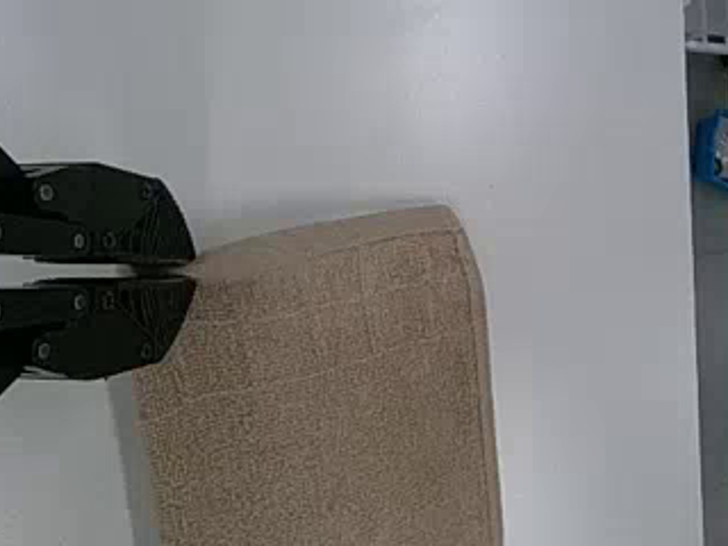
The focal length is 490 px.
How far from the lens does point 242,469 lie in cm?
21.7

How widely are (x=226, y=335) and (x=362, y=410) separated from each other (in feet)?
0.250

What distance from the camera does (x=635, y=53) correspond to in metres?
0.315

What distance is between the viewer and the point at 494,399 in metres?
0.281

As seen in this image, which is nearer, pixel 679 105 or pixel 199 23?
pixel 199 23

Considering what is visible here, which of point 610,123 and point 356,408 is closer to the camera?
point 356,408

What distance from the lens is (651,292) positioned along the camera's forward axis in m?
0.331

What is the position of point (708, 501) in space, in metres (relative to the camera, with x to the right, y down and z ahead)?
(1.214, 0.807, 1.733)

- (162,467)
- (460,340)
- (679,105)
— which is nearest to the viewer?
(162,467)

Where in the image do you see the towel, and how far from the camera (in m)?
[333, 399], 0.232 m

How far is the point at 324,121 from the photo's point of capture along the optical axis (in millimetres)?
231

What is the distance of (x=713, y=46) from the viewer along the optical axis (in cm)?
153.2

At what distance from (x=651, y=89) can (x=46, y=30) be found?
340mm

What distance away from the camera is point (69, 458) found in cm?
19.5

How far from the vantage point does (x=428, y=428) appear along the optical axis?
256 millimetres

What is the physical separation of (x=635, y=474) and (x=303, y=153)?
0.304m

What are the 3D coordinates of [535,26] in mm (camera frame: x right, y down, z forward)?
(98, -141, 280)

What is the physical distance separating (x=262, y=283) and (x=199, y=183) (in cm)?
5.1
